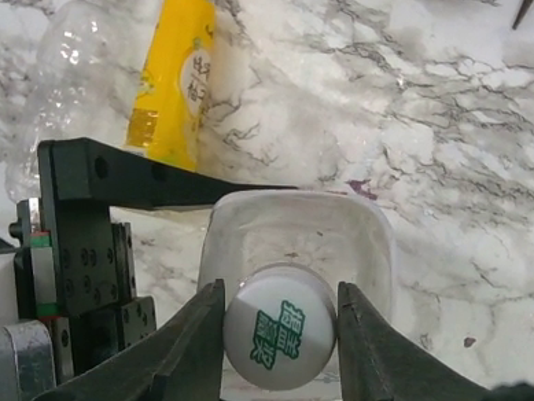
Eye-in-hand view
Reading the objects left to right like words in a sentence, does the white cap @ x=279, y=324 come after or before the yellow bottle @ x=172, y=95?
after

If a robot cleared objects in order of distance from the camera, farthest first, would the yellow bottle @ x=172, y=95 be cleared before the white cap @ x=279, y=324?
yes

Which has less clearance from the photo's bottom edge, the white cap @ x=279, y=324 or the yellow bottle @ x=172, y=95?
the white cap

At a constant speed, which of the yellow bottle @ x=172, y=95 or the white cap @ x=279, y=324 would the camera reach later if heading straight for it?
the yellow bottle

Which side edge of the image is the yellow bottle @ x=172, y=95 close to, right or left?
left

